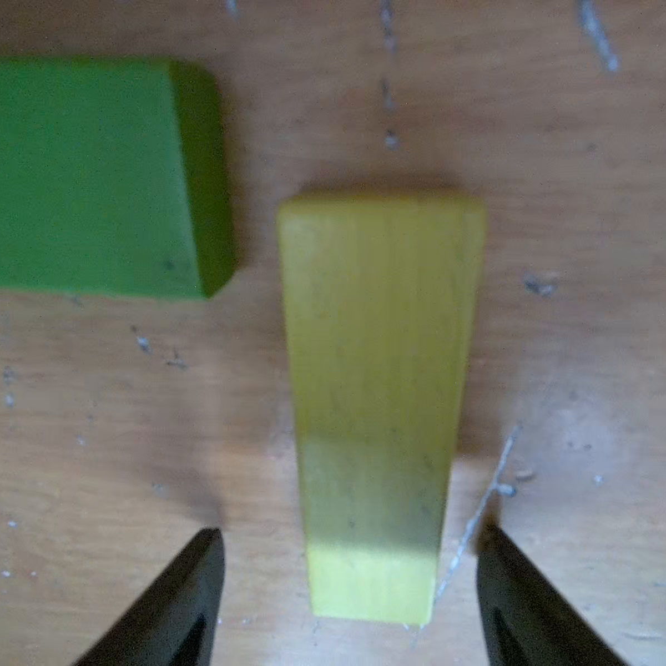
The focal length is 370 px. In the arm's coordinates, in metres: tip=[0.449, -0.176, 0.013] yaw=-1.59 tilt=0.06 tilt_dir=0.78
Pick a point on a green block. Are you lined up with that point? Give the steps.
Green block: pixel (16, 178)
Going straight down, the gripper lands at: (342, 548)
Error right in the image ≈ -0.045 m
Error up in the image ≈ 0.083 m
Image right, in the arm's axes = (cos(yaw), sin(yaw)) = (cos(-1.59), sin(-1.59)) = (-0.019, -1.000)
Image up, in the arm's axes = (-sin(yaw), cos(yaw)) = (1.000, -0.019)
Move = error right · image right + error up · image up = -0.045 · (-0.019, -1.000) + 0.083 · (1.000, -0.019) = (0.084, 0.043) m
Target = tip + move = (0.449, -0.176) + (0.084, 0.043) = (0.533, -0.133) m
Distance to move = √(0.084² + 0.043²) = 0.094 m
Lined up (within 0.02 m)? 0.094 ≥ 0.02, so no
